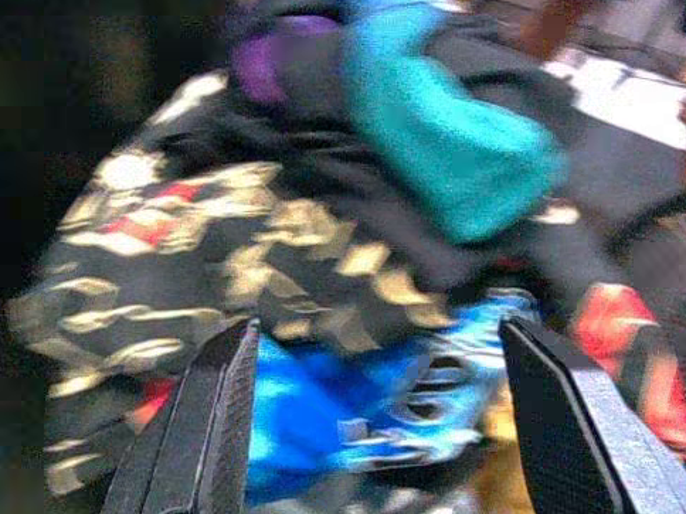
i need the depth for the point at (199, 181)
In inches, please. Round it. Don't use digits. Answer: eleven inches
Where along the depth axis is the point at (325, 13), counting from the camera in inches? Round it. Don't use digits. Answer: eleven inches
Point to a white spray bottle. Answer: not in this picture
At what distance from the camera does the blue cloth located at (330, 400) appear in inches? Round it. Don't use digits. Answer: ten inches
